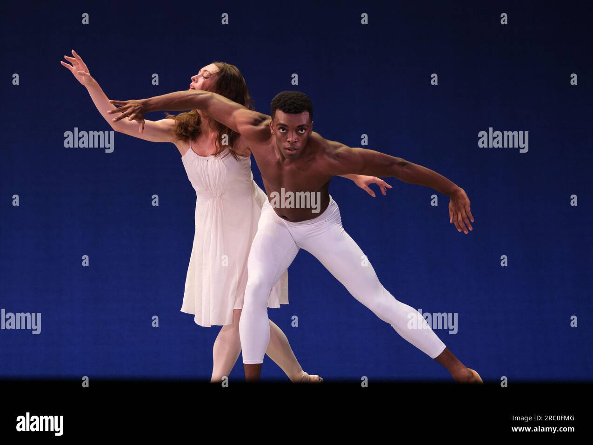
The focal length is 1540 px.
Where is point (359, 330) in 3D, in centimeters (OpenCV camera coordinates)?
(36, 60, 864)

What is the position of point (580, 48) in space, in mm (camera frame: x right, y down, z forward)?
(1539, -942, 8353)

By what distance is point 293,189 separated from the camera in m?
5.97

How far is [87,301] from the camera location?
28.5 feet

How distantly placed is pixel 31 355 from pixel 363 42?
2.56 m

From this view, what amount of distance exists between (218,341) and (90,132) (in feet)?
7.18

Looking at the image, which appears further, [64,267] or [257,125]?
[64,267]

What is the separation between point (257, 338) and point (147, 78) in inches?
116

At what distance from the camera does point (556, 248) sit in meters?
8.50

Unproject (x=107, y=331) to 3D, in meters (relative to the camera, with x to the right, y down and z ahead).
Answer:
(-1.07, 0.61, 8.69)

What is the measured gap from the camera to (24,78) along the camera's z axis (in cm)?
856

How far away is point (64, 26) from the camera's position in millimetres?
8452

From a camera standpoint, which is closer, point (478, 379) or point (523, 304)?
point (478, 379)

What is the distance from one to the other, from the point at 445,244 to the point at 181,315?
5.10 feet

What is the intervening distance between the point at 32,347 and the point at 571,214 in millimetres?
3113

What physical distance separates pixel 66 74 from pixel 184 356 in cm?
172

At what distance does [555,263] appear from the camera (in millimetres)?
8509

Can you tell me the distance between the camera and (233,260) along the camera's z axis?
664 cm

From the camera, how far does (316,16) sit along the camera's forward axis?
836 cm

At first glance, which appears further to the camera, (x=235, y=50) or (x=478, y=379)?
(x=235, y=50)

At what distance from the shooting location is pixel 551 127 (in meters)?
8.45
